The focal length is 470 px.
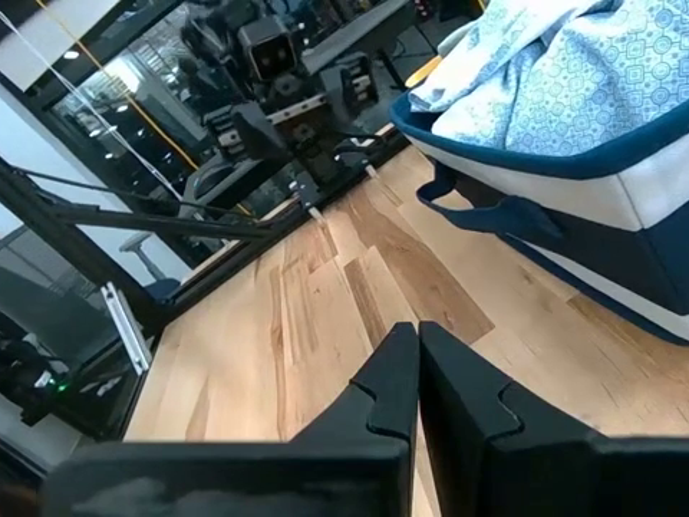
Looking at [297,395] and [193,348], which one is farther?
[193,348]

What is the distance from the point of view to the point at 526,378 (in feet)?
0.874

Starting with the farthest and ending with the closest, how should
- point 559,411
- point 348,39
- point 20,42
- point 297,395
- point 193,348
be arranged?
point 20,42, point 348,39, point 193,348, point 297,395, point 559,411

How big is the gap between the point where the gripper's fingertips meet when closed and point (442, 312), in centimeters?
26.1

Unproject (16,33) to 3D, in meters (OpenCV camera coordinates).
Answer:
(-2.137, -1.466, 3.164)

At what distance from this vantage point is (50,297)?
1.934 metres

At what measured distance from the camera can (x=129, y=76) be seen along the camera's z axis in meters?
3.267

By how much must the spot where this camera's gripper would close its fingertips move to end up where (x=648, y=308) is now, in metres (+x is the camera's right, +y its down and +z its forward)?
(0.130, 0.005, 0.108)

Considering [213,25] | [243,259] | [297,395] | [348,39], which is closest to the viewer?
[297,395]

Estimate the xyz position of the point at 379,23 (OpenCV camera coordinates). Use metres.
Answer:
(0.080, -0.530, 1.043)

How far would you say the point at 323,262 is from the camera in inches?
22.79

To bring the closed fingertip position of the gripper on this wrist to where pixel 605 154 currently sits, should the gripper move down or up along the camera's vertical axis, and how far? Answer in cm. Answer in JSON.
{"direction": "up", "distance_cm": 5.3}

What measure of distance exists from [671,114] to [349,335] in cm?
31.9

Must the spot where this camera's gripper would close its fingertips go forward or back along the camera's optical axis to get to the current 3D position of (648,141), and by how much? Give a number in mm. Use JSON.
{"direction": "forward", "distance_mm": 32}

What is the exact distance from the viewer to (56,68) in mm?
3248

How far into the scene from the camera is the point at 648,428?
203 millimetres

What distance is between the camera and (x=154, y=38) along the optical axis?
3218 millimetres

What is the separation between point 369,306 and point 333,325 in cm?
4.1

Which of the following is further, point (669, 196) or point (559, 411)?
point (669, 196)

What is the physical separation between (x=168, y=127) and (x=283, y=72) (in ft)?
10.583

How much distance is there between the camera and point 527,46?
275 mm

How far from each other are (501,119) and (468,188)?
48mm

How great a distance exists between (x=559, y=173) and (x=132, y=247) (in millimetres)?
2670

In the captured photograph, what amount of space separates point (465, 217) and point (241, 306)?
1.446ft

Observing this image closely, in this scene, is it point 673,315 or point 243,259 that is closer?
point 673,315

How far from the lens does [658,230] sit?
162mm

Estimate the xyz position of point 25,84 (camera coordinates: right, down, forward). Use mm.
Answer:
(-2147, -1174, 3258)
